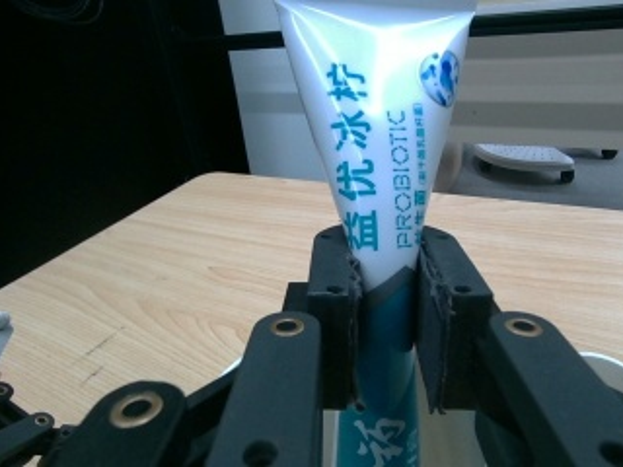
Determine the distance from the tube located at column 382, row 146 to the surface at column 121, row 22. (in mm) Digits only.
1478
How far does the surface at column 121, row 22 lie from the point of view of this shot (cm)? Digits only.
130.0
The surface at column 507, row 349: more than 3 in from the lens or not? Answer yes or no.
No.
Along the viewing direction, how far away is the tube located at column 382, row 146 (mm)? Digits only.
83
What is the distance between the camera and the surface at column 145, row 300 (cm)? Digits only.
33.6
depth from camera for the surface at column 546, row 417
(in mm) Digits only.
49
